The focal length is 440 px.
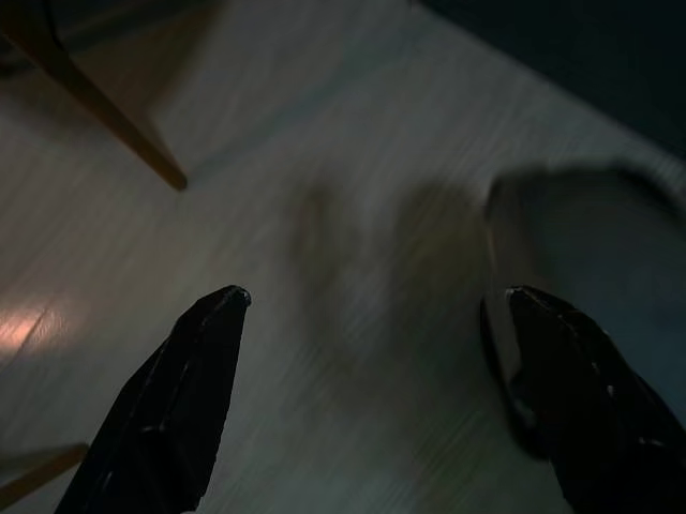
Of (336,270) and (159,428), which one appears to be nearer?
(159,428)

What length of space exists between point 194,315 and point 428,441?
0.41 m

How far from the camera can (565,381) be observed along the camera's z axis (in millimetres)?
85

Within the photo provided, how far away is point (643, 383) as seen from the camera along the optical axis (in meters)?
0.07

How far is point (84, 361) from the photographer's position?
47.3 centimetres

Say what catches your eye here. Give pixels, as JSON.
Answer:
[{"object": "slim wooden chair leg", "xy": [108, 108]}]

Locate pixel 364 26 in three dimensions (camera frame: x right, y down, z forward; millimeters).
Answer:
(21, -279, 529)

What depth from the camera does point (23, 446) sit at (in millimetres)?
460

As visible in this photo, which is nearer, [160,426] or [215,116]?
[160,426]

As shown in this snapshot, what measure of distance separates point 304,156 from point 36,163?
12.60 inches

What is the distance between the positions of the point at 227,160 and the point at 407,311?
0.27 metres

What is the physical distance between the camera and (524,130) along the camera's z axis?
1.630ft

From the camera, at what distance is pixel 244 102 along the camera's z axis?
516 mm

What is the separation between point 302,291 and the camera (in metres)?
0.48

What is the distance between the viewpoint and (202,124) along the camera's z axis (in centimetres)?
51.1

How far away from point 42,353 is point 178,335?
19.99 inches

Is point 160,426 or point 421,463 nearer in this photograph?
point 160,426

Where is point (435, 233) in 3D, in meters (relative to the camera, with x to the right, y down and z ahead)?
(0.098, -0.024, 0.486)
